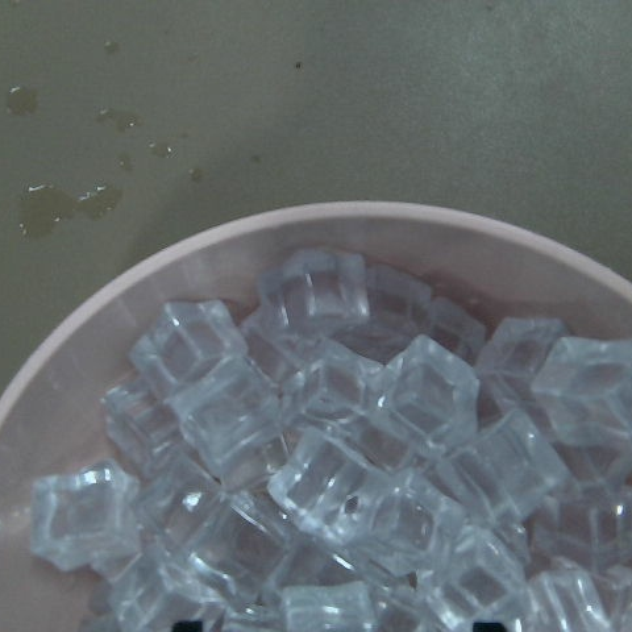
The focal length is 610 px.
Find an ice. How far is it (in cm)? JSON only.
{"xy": [82, 516], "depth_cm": 16.7}
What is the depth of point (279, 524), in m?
0.171
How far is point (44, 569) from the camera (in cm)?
17.3
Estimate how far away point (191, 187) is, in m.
0.239
